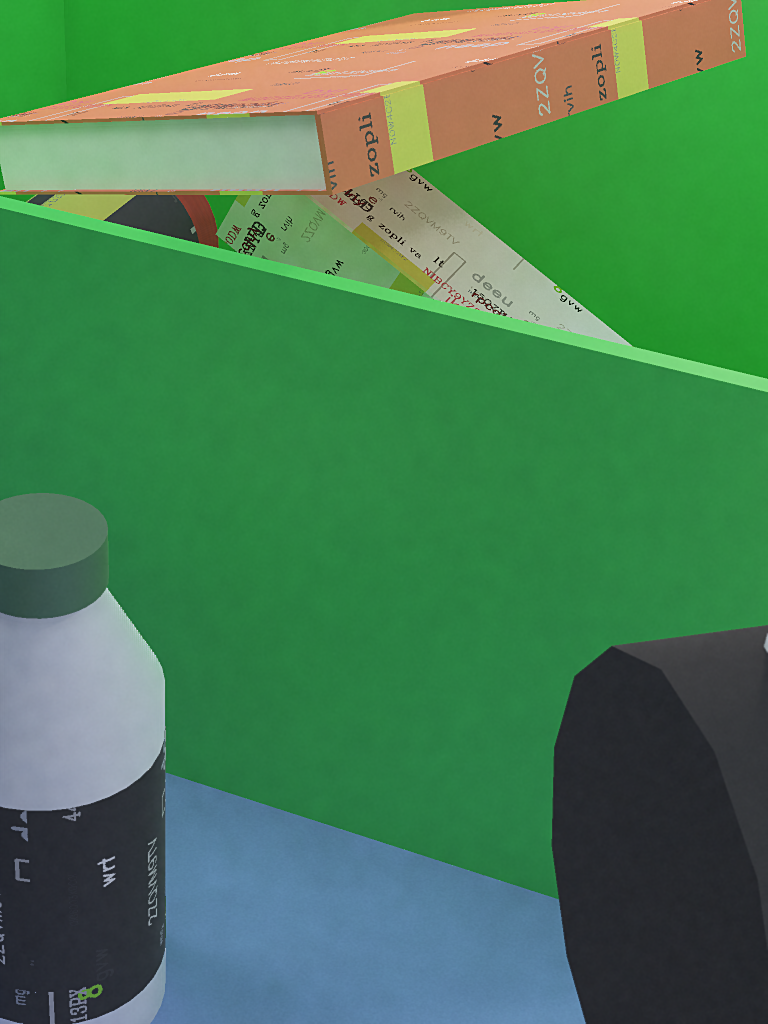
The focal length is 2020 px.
When the book located at (363, 99) and point (60, 202) are compared by camera distance, the farther is point (60, 202).
When point (51, 202) and point (128, 480) are compared by camera distance, the farther is point (51, 202).
When point (633, 857) and point (79, 225) are compared by camera distance, the farther is point (79, 225).
When point (274, 514) and point (738, 855) are compared by camera distance, the farther is point (274, 514).
The distance from point (60, 202) to the book located at (363, 99) is 21.2 centimeters.
